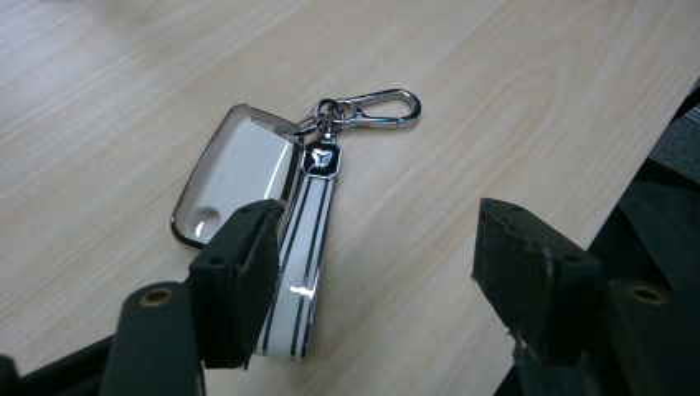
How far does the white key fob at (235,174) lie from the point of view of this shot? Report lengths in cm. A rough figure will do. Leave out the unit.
14
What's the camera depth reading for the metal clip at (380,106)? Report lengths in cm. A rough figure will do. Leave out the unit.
18
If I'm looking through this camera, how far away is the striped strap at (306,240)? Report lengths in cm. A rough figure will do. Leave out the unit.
13
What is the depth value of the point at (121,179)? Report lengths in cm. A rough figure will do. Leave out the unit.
15
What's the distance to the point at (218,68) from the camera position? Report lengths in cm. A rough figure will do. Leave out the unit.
18
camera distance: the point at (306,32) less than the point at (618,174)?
No
